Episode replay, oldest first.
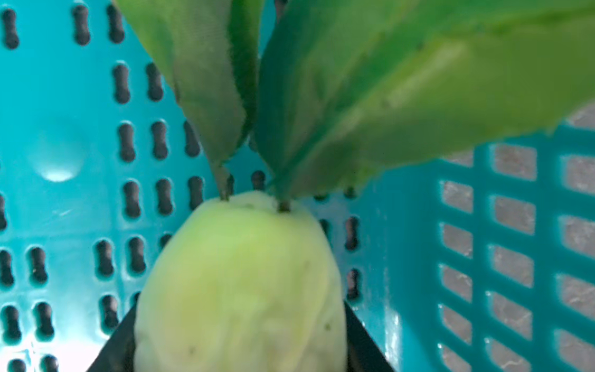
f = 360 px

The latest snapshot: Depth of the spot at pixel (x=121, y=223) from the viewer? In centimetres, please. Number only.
9.6
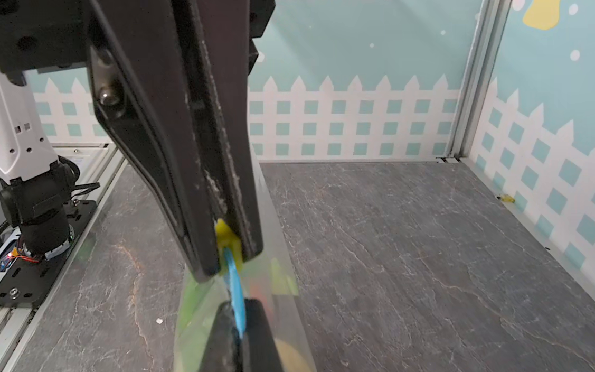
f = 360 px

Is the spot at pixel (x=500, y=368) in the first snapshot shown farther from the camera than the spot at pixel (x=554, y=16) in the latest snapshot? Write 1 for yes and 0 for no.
0
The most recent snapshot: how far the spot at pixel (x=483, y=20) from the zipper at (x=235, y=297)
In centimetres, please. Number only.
79.2
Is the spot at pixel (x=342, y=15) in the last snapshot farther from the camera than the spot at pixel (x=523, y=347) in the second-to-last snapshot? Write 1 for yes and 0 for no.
1
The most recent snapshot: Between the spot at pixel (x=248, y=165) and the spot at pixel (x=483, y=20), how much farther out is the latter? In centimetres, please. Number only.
61.0
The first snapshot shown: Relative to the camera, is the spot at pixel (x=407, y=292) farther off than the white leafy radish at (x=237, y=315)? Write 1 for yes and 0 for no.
1
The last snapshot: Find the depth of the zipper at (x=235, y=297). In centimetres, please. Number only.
9.1
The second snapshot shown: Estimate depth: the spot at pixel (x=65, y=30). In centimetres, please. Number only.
9.4
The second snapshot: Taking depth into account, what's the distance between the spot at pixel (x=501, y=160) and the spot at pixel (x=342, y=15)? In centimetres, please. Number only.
40.2
